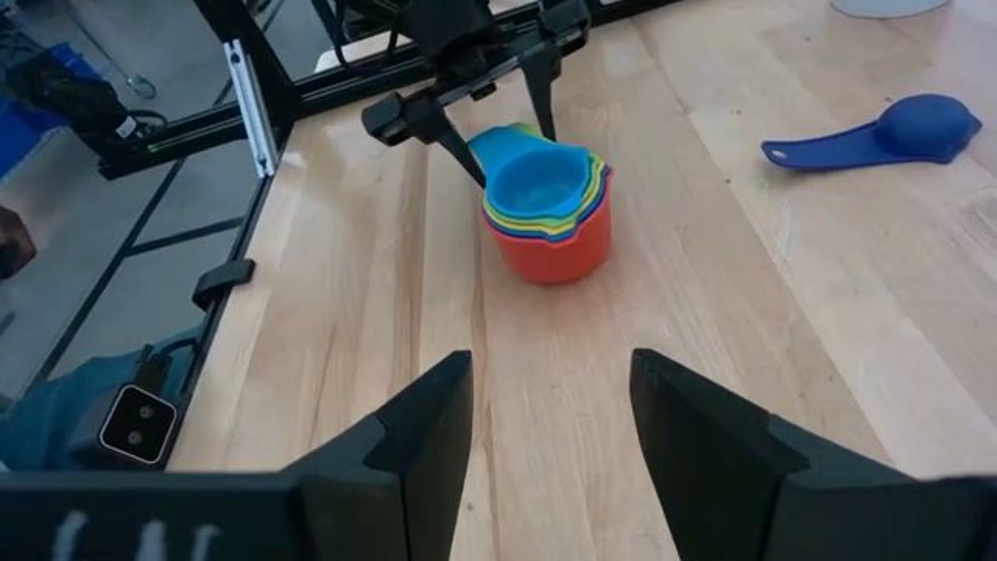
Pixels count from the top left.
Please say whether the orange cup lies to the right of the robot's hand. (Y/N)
Y
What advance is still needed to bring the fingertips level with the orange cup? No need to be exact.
20 centimeters
